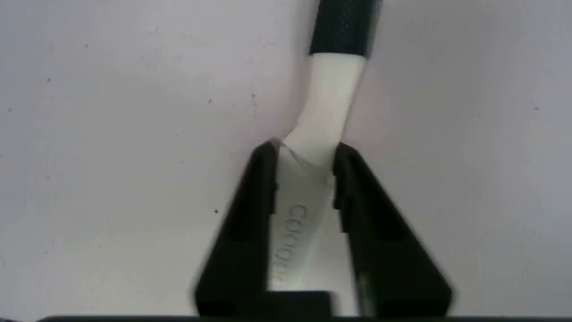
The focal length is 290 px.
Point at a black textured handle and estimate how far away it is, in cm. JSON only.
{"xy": [345, 27], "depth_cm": 11.4}
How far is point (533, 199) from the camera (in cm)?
14.3
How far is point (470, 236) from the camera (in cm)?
14.8
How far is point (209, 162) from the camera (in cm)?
13.5
